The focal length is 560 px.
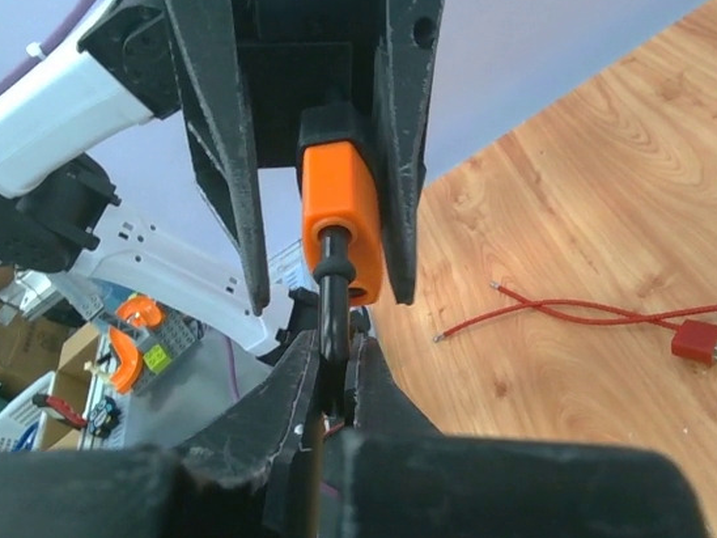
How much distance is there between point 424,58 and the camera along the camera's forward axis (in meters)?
0.17

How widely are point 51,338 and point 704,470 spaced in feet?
10.73

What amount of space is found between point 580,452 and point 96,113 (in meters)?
0.36

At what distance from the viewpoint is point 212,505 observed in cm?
4.5

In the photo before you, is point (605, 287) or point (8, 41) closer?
point (605, 287)

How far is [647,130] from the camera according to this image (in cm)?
62.9

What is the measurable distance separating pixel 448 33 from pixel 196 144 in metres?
0.59

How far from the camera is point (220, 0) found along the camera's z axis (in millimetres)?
159

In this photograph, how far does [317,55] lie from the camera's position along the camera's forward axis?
0.19 metres

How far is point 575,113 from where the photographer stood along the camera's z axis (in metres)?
0.71

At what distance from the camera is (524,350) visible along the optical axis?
560 millimetres

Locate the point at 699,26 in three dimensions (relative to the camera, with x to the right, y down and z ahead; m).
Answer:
(0.405, -0.287, 0.671)

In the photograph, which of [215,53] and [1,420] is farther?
[1,420]

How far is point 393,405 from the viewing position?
9.4 cm

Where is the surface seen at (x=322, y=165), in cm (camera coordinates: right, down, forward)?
(-1.0, -2.8, 15.3)

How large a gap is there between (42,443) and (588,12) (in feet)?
3.79

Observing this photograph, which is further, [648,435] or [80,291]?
[80,291]
